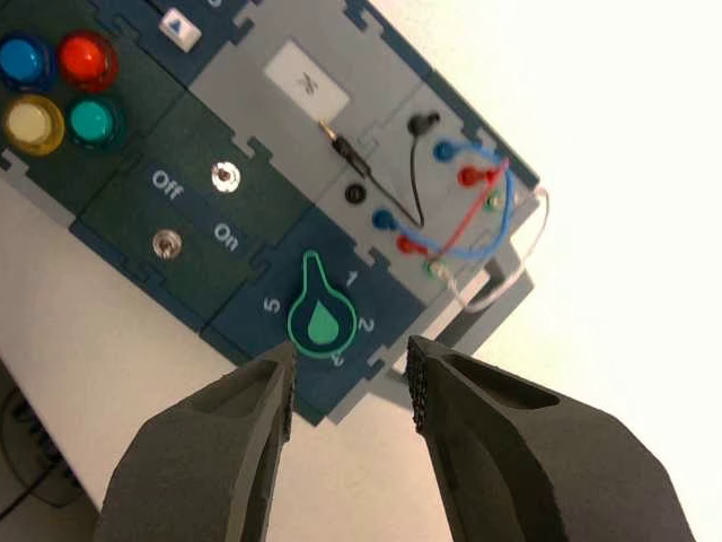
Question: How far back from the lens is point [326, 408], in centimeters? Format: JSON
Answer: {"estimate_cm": 31.6}

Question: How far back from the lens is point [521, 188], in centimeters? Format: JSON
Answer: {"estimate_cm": 31.6}

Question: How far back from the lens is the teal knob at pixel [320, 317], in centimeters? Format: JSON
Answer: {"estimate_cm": 28.4}

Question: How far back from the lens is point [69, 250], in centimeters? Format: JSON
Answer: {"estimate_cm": 35.0}

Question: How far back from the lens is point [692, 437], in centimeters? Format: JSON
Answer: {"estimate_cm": 47.6}

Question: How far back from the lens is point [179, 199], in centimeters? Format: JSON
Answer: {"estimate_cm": 27.8}

